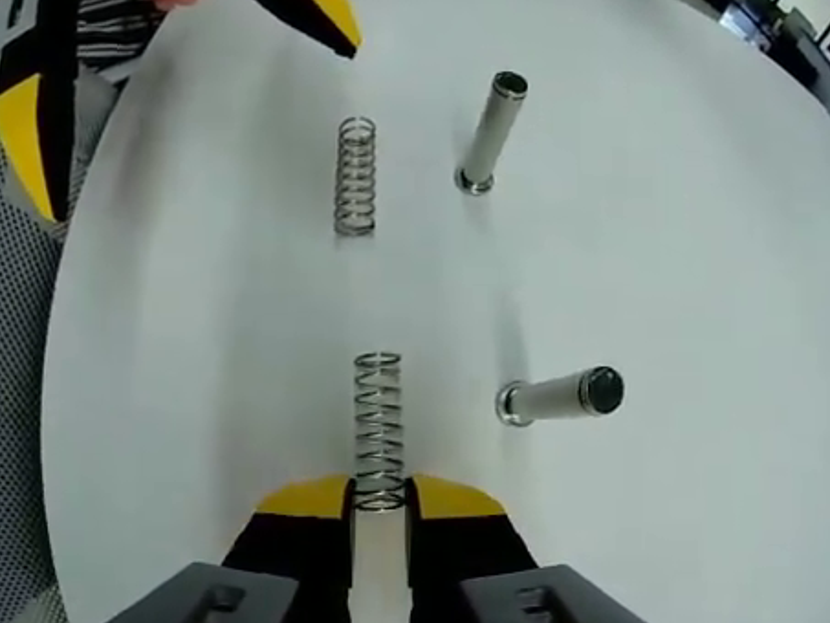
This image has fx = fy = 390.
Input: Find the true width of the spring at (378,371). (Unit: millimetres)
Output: About 15 millimetres, judging by the image.
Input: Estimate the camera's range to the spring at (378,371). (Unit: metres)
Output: That's 0.133 metres.
